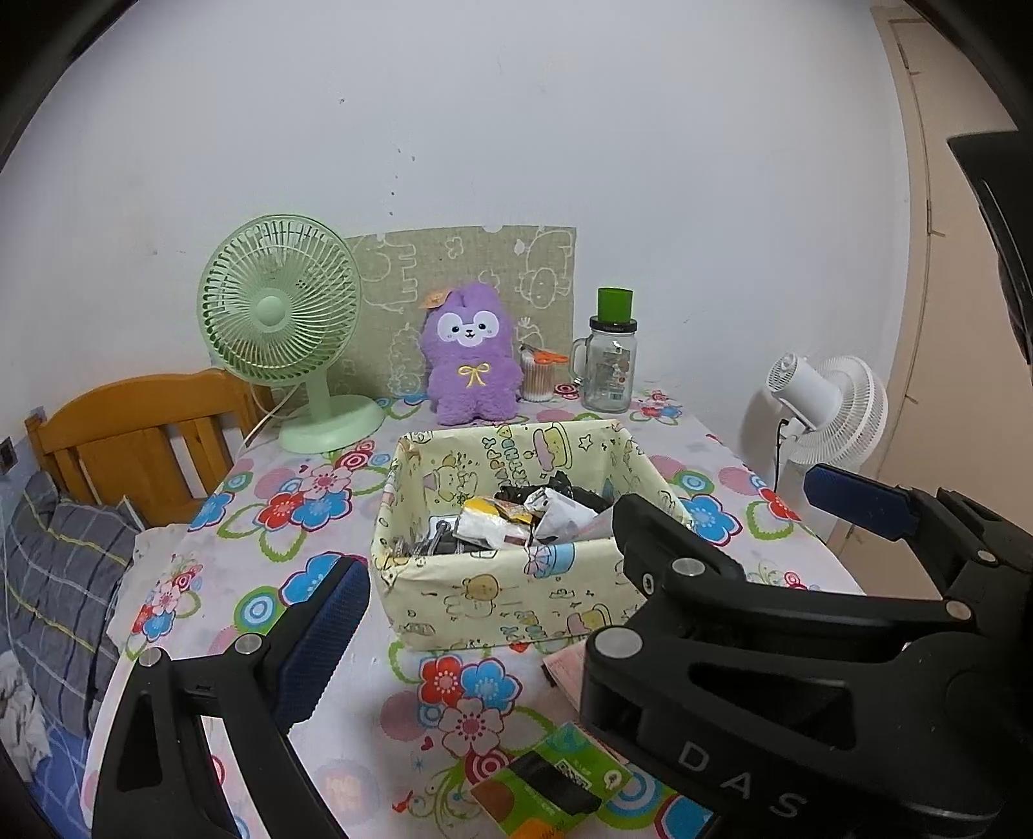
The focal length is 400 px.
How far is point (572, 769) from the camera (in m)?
0.161
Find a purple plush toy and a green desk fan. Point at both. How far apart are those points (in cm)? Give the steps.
Purple plush toy: at (468, 336), depth ≈ 55.1 cm
Green desk fan: at (277, 295), depth ≈ 35.6 cm
Difference in the image plane ≈ 19.4 cm
Depth difference = 55.1 - 35.6 = 19.5 cm
Straight-line distance = √(difference in the image plane² + depth difference²) = √(19.4² + 19.5²) = 27.5 cm
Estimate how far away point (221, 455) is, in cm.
62.6
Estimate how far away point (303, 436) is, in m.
0.506
